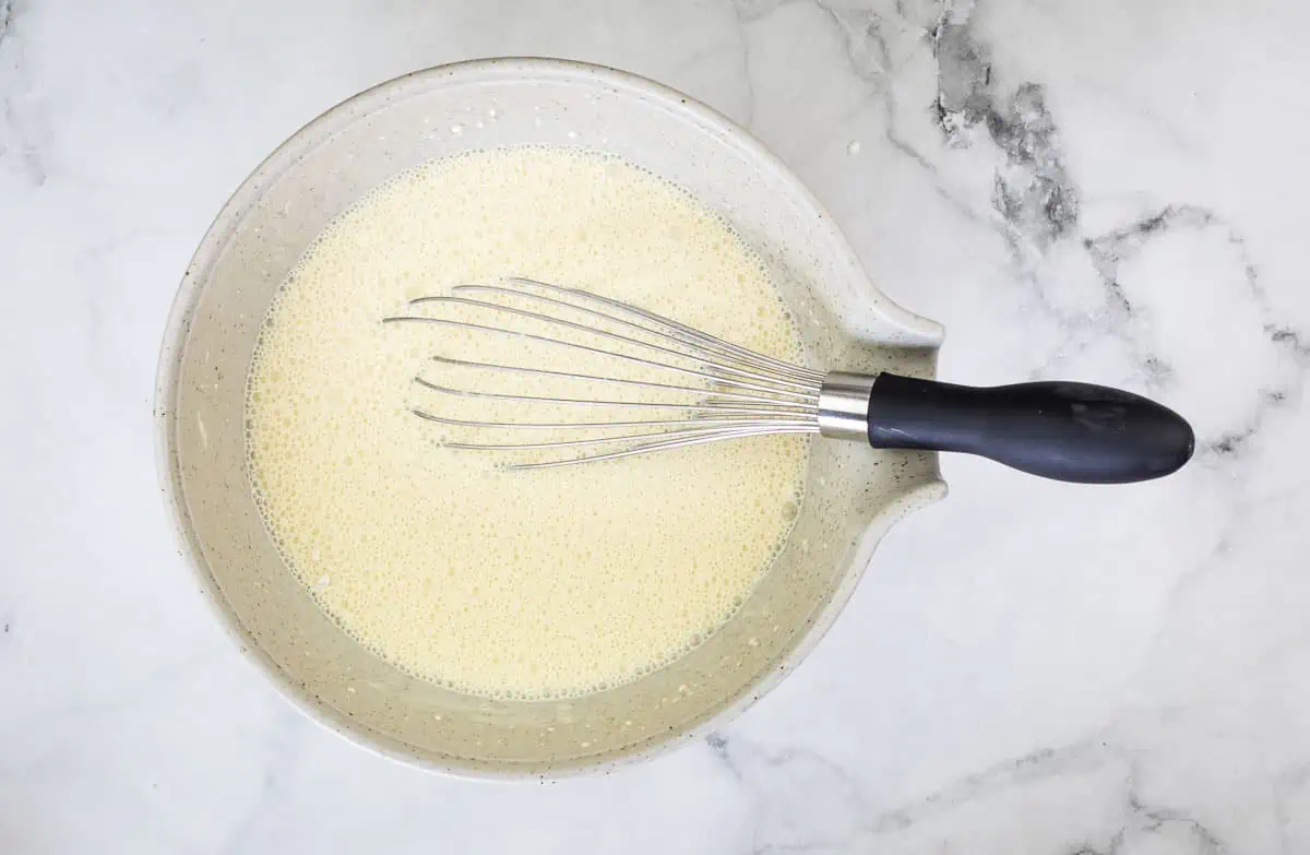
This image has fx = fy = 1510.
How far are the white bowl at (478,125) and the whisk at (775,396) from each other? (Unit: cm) 14.2 centimeters
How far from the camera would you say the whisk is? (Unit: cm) 52.9 centimeters
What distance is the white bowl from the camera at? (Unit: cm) 53.3 centimeters
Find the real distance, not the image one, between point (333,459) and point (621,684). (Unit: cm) 13.4 centimeters
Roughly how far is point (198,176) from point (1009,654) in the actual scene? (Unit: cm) 36.6 centimeters
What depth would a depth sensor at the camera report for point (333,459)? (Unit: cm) 55.2 centimeters
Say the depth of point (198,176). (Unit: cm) 58.1 centimeters
